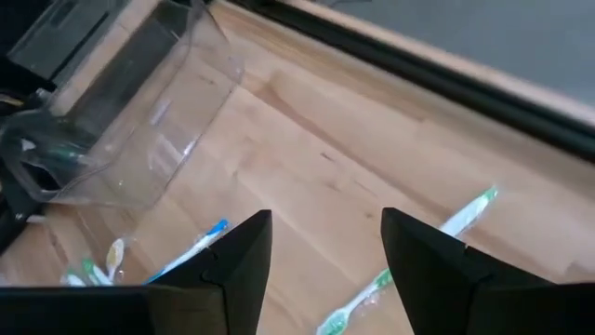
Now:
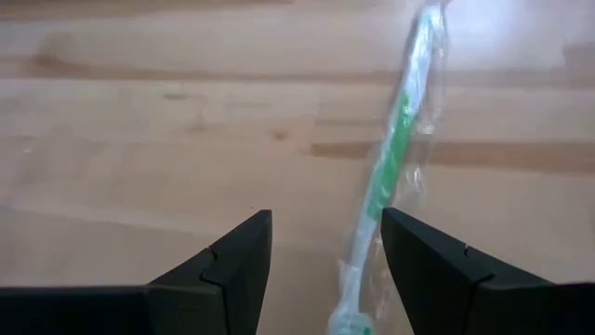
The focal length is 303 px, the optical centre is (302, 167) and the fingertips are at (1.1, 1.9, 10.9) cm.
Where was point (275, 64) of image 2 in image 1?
[389, 167]
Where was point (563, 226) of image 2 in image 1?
out of view
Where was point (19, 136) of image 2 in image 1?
[248, 137]
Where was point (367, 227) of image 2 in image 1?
[372, 288]
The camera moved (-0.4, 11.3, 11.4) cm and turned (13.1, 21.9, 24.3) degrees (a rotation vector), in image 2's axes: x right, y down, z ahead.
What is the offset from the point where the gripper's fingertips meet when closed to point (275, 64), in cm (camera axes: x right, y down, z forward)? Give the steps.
Same point in image 1: (389, 167)
Lens distortion: small
With the camera's turn undone = (389, 167) rotated by (-13.1, -21.9, -24.3) degrees = (281, 224)
Parallax in y = 224 - 64 = 160 px
Pixels from centre = 224 - 167 = 57 px
Depth = (focal length * move down - pixels from centre * move ahead) / parallax = (303 * 11.3 - 57 * 11.4) / 160 = (3423.9 - 649.8) / 160 = 2774.1 / 160 = 17.3 cm
Right of the camera = (x - centre x) * depth / focal length = (275 - 302) * 17.3 / 303 = -1.5 cm
Down from the camera = (y - centre y) * depth / focal length = (64 - 167) * 17.3 / 303 = -5.9 cm
Offset = (right, down, depth) - fingertips = (-1.5, -5.9, 17.3) - (1.1, 1.9, 10.9) = (-2.6, -7.8, 6.4) cm
Would closing now pinch that exact spot? no
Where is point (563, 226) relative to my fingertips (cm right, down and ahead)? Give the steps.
Same point in image 1: out of view, so can't triangulate
Estimated depth ~ 11.0 cm
Right of the camera = (x - centre x) * depth / focal length = (563 - 302) * 11.0 / 303 = 9.5 cm
Down from the camera = (y - centre y) * depth / focal length = (226 - 167) * 11.0 / 303 = 2.1 cm
Offset = (right, down, depth) - fingertips = (9.5, 2.1, 11.0) - (1.1, 1.9, 10.9) = (8.4, 0.2, 0.1) cm
Would closing now pinch that exact spot? no
